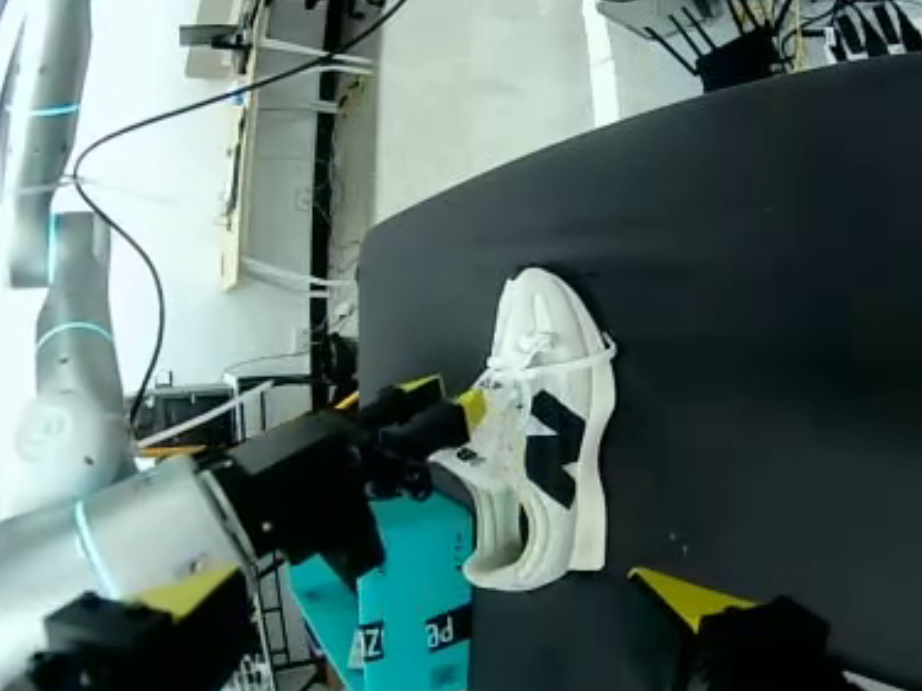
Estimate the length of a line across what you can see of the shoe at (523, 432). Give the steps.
Real size ~ 27.8 cm
Edge pixels: (514, 587), (533, 268)
Size in pixels = sqrt((533 - 514)**2 + (587 - 268)**2) = 320 px
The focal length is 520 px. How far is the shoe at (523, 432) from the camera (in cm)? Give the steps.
Depth = focal length * real size / size in pixels = 520 * 27.8 / 320 = 45.2 cm
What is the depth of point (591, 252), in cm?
43.8
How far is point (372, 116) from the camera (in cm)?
271.2
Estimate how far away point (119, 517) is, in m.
0.23
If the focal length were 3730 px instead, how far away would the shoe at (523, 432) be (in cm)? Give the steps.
Depth = focal length * real size / size in pixels = 3730 * 27.8 / 320 = 324.0 cm
